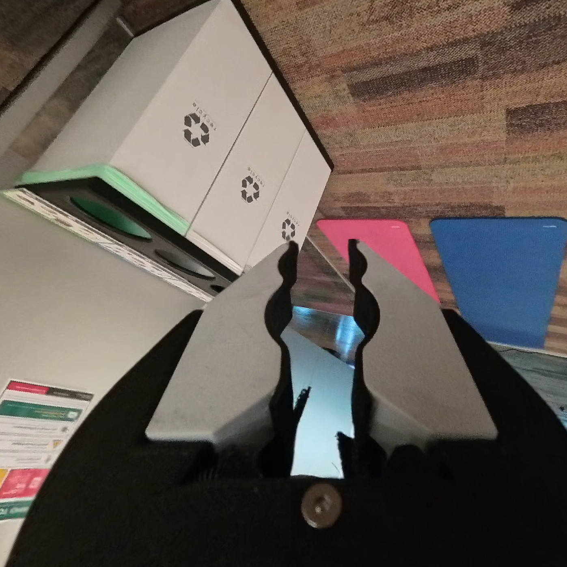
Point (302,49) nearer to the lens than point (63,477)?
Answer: Nope.
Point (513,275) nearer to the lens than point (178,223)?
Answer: Nope.
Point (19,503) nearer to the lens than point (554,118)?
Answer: Nope.
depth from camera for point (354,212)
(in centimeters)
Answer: 184.3 cm or so.
